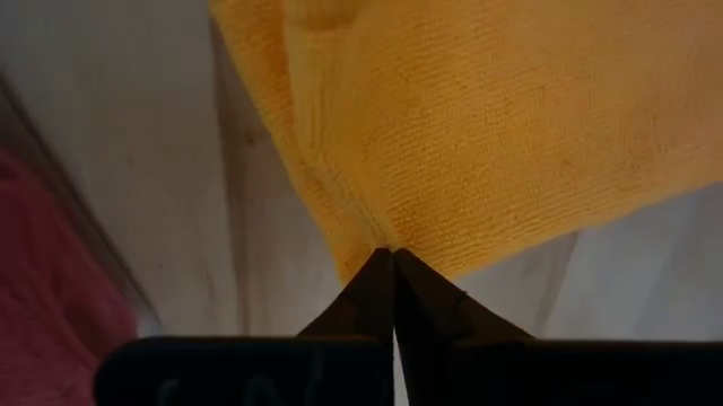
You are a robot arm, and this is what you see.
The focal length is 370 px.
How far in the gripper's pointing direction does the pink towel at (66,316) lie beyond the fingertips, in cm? The pink towel at (66,316) is 0.6 centimeters ahead.
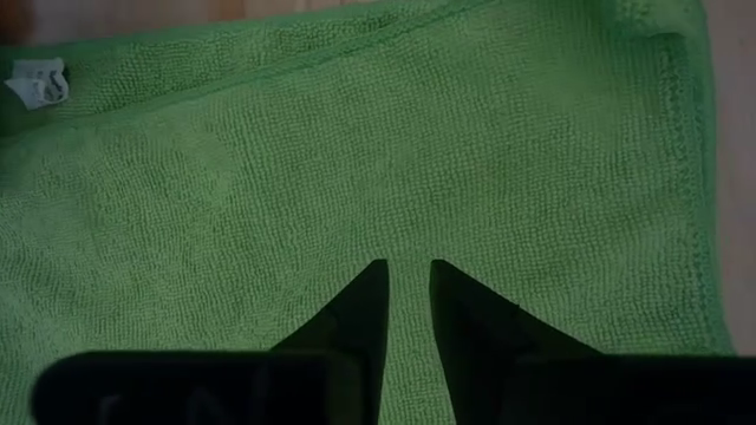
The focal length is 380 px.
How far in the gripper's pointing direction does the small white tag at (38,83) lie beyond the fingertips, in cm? The small white tag at (38,83) is 7.6 centimeters ahead.
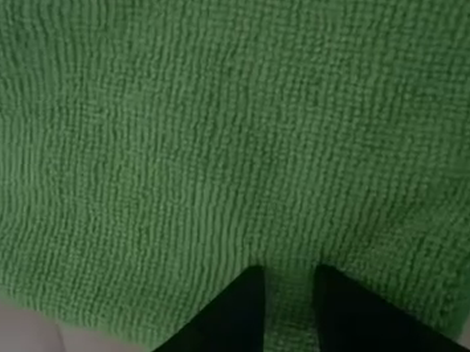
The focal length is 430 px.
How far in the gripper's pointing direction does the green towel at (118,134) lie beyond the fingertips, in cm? The green towel at (118,134) is 1.8 centimeters ahead.
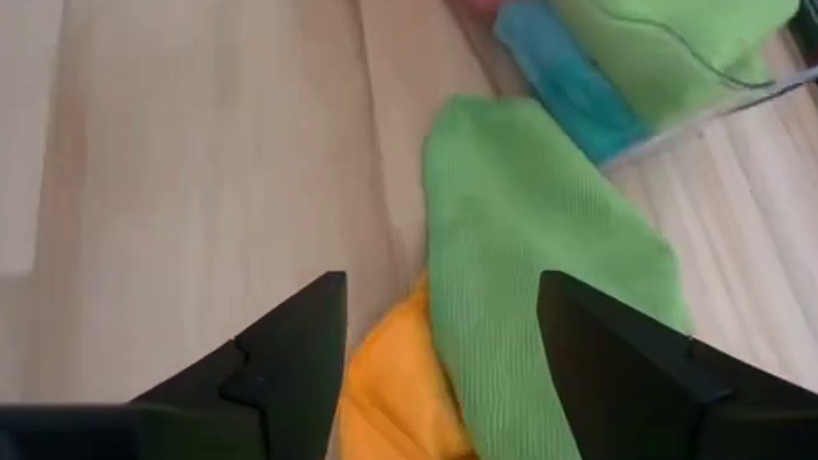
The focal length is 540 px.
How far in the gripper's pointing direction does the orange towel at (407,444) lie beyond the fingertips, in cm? The orange towel at (407,444) is 5.6 centimeters ahead.
